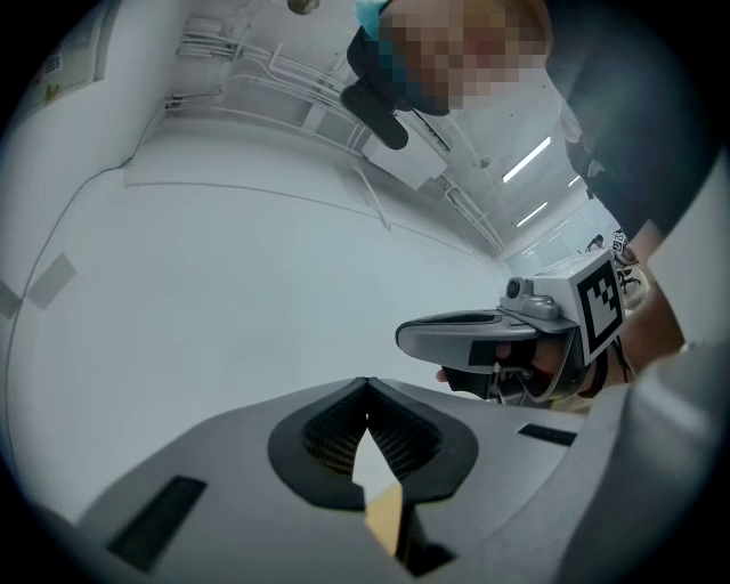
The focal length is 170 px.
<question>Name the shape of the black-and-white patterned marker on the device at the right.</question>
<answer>Square</answer>
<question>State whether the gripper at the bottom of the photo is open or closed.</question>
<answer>Closed or nearly closed</answer>
<question>If I'm looking through this camera, how far away is the spot at pixel [228, 284] in m? Digits only.</question>
<answer>0.49</answer>
<question>Which of these is closer to the viewer: the surface at [492, 280] or the surface at [338, 202]?</question>
<answer>surface at [338, 202]</answer>
<question>Could you tell me how far apart the spot at pixel [228, 284] and the surface at [439, 258] really are in m? Digits only.</question>
<answer>1.67</answer>
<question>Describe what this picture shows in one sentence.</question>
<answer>A fisheye view from a grey gripper shows a person in a white room with their hand in another grey device that has a black-and-white marker on it.</answer>
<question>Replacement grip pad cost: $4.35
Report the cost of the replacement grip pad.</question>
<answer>$4.35</answer>
